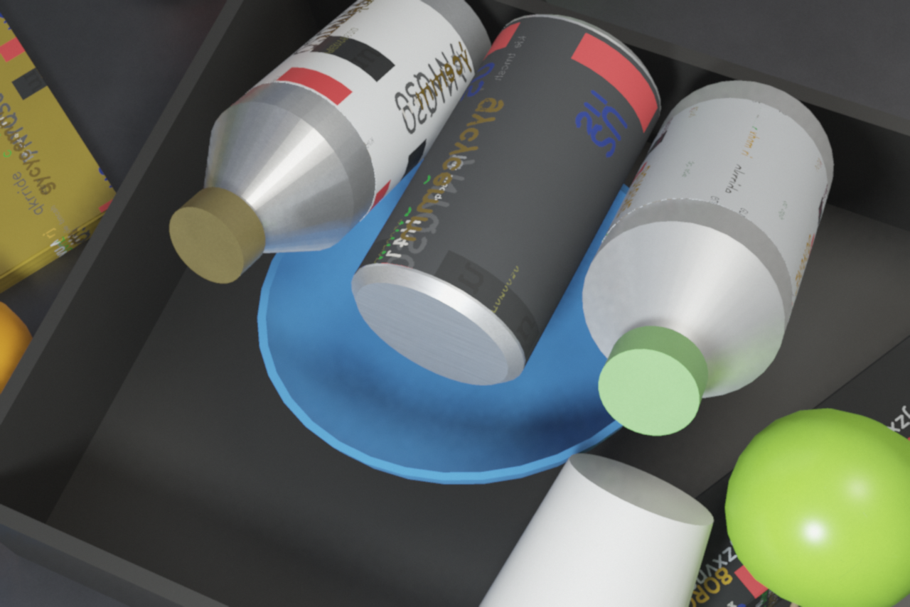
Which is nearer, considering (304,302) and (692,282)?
(692,282)

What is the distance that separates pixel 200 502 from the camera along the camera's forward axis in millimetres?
684

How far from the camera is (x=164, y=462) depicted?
0.692 metres

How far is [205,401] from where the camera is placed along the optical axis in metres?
0.700

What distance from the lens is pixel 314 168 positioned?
0.597 meters

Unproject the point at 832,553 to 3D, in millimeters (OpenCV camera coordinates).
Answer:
(116, 77, 545)

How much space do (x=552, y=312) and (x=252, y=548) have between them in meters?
0.158

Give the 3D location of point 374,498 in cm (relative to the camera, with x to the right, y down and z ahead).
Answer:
(-3.1, 7.4, 67.6)

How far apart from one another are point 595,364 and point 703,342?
12.8cm

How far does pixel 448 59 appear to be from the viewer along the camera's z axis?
0.650 m

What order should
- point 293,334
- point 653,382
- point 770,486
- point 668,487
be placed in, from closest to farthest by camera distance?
point 653,382, point 770,486, point 668,487, point 293,334

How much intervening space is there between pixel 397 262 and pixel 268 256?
15.2 cm

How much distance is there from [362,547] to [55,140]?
0.736 feet

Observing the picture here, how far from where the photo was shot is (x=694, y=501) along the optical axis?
23.25 inches

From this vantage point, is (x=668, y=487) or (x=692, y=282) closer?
(x=692, y=282)

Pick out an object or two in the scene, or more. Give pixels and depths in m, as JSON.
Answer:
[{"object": "bottle", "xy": [707, 253], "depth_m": 0.532}]

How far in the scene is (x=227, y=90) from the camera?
70.3cm

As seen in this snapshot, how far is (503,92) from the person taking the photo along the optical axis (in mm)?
611
